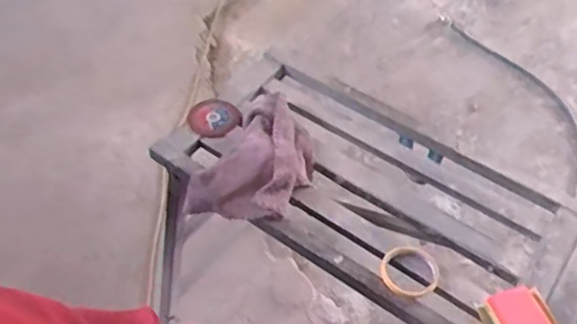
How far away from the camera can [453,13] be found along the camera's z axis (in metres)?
2.492

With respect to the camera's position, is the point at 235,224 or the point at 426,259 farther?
the point at 235,224

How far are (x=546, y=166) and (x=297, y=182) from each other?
1.299 metres

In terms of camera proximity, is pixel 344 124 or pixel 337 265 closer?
pixel 337 265

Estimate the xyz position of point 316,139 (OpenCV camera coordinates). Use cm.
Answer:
(5.4, -4.5, 120.5)

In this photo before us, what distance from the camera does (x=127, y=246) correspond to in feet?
6.199

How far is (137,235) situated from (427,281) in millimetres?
1124

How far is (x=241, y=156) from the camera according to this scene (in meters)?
1.060

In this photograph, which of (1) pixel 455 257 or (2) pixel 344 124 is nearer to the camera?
(2) pixel 344 124

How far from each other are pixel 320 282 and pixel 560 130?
3.317 ft

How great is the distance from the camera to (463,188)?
3.439ft

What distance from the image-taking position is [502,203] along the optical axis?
104.8 cm

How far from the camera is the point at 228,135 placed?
3.741 ft

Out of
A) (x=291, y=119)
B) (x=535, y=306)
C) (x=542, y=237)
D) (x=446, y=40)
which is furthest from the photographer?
(x=446, y=40)

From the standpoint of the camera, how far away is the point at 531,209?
1045 mm

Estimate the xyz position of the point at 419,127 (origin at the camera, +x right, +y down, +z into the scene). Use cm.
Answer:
(25.2, -6.7, 117.9)

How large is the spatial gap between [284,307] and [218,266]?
0.220 meters

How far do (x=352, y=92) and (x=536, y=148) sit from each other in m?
1.104

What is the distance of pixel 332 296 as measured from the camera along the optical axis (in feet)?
5.635

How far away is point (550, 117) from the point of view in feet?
6.968

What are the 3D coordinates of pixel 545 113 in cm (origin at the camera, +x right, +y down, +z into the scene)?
(89.3, -16.8, 212.7)

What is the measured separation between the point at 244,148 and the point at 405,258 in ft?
1.111

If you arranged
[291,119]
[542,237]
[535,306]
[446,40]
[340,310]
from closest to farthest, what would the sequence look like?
1. [535,306]
2. [542,237]
3. [291,119]
4. [340,310]
5. [446,40]
